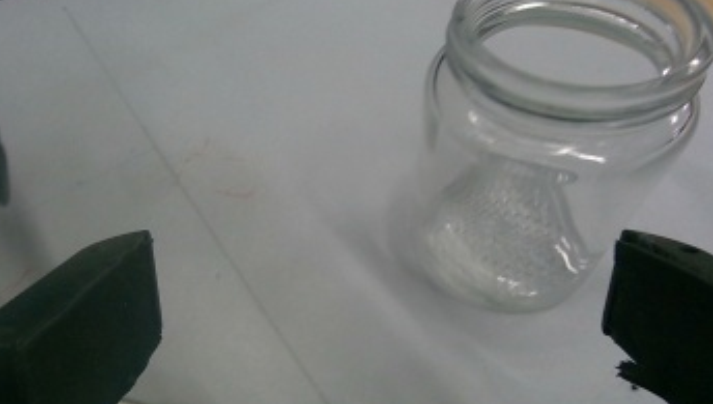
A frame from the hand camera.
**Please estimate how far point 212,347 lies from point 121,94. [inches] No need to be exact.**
It's about 7 inches.

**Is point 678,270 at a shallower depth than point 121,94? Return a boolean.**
True

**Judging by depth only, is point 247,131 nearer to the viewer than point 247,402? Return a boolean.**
False

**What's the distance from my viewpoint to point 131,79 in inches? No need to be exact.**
I'd estimate 11 inches.

